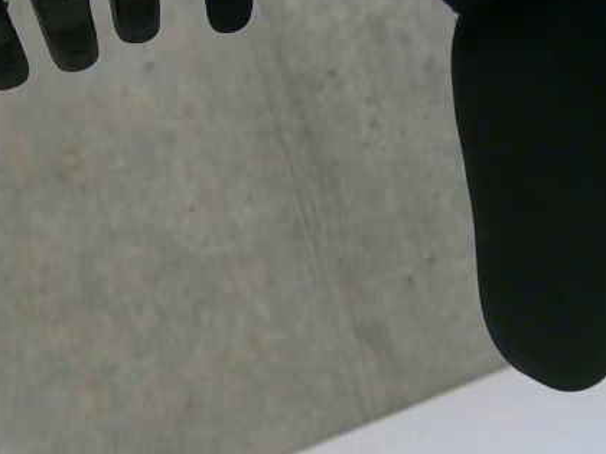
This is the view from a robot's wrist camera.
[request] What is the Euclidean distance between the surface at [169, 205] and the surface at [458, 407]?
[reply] 0.416 m
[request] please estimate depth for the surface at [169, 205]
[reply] 0.641 m
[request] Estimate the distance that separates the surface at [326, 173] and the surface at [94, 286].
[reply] 0.303 m
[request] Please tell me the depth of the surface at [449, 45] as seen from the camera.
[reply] 0.742 m
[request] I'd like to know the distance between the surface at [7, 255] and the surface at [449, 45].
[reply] 0.590 m
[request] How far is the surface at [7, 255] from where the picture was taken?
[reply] 0.591 m
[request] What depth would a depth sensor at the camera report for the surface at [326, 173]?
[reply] 0.695 m
